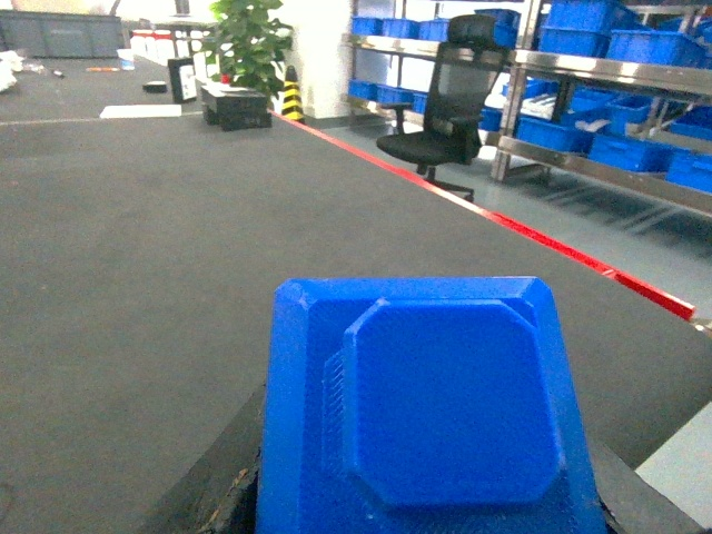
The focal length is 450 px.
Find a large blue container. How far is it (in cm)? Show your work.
Location: (421, 411)
Edges: (265, 406), (575, 406)
Size in the image = 575 − 265 = 310 px
Actual size ≈ 4.6 cm
Distance from the camera = focal length × actual size / size in the image = 450 × 4.6 / 310 = 6.7 cm
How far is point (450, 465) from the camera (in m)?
0.061
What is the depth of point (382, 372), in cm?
6.1
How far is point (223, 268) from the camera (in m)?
0.567
